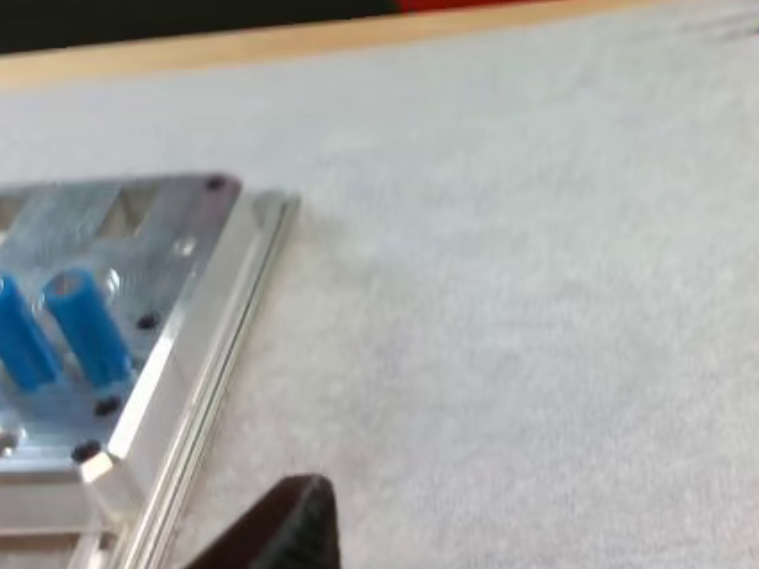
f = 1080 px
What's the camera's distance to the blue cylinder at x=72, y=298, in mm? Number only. 406
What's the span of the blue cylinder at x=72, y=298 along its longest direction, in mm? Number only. 49
